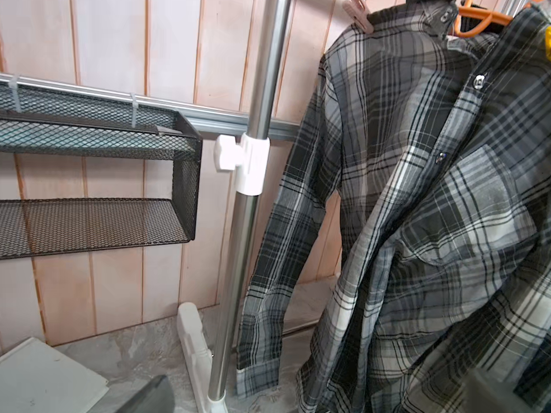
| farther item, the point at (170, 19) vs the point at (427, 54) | The point at (170, 19). |
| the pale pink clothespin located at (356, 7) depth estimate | 372 mm. |
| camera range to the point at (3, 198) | 435 mm. |
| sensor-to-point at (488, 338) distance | 270 mm. |
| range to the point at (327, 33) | 518 mm. |
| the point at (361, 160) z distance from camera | 429 mm. |
